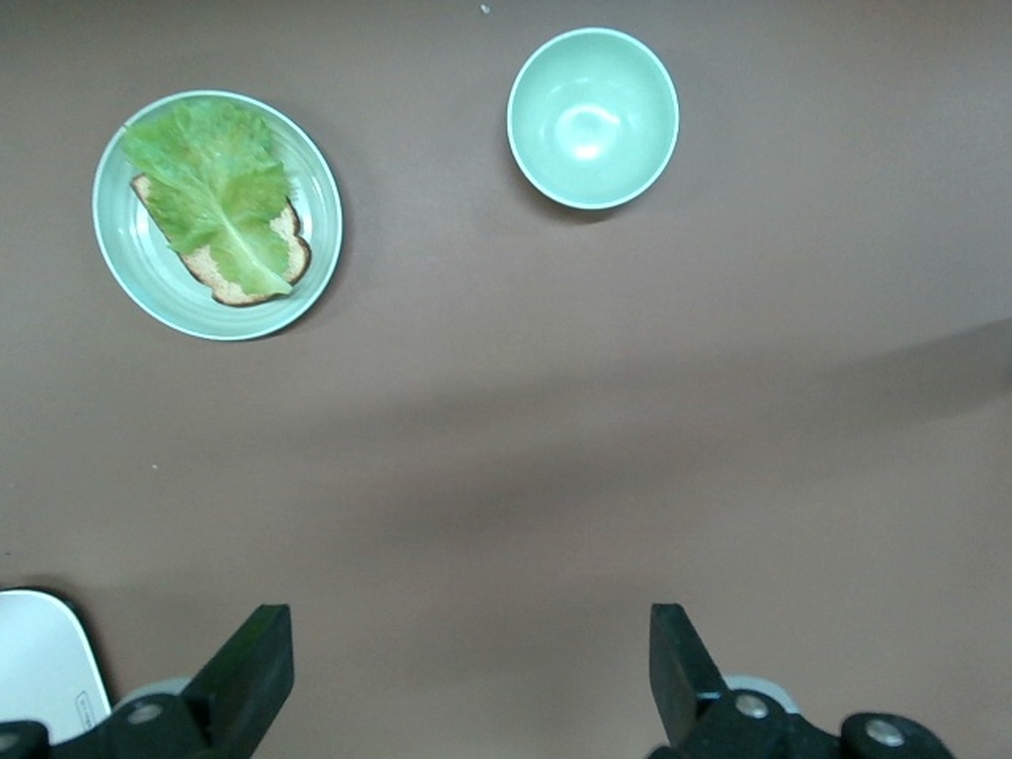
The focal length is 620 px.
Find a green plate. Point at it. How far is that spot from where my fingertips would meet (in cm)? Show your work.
Where the fingertips would meet: at (472, 618), depth: about 16.4 cm
Green plate: at (146, 268), depth: about 51.3 cm
Ahead = object depth - fingertip depth = 51.3 - 16.4 = 34.9 cm
Right of the fingertips: about -29.8 cm
Down from the fingertips: about -16.2 cm
Straight-line distance = sqrt(ahead^2 + right^2 + down^2) = sqrt(34.9^2 + (-29.8)^2 + (-16.2)^2) = 48.7 cm
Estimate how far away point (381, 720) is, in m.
0.612
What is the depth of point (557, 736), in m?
0.625
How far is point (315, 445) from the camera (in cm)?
56.2
